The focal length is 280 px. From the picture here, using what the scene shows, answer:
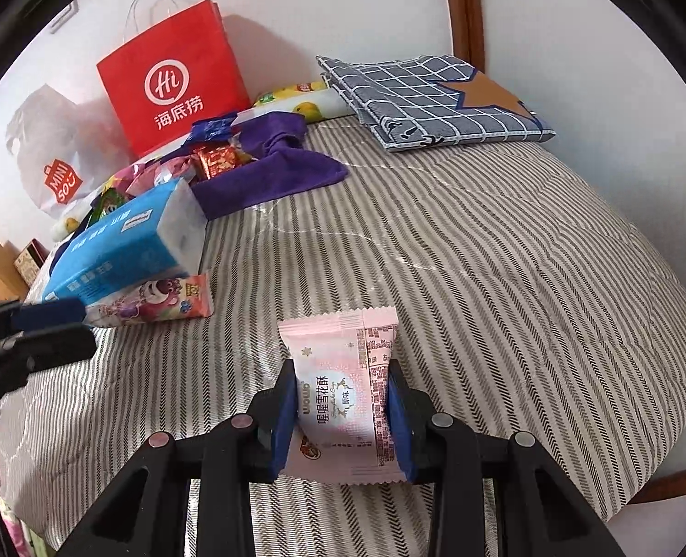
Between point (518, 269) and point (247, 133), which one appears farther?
point (247, 133)

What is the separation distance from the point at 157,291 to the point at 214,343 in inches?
2.33

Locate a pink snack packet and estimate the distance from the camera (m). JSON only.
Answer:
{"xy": [341, 392], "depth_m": 0.100}

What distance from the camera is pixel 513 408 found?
0.10 meters

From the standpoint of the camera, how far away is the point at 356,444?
0.09 metres

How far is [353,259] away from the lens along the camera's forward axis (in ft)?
0.58

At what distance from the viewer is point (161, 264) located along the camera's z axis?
16.1 cm

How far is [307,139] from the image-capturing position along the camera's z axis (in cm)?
34.5

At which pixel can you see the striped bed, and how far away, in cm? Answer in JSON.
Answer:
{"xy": [506, 271], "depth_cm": 15.2}

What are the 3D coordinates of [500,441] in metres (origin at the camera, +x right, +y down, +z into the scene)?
(0.048, 0.048, 0.065)

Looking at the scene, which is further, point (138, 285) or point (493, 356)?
point (138, 285)

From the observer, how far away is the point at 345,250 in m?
0.18

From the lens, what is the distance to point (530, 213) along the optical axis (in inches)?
7.38

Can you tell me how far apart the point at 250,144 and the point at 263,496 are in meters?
0.40

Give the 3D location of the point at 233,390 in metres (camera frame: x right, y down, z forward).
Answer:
(-0.056, 0.057, 0.128)

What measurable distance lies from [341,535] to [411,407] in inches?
2.59

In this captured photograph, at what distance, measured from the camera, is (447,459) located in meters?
0.06

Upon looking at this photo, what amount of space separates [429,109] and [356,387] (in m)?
0.33

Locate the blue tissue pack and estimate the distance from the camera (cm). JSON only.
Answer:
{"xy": [125, 243], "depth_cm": 14.4}

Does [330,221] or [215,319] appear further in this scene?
[330,221]
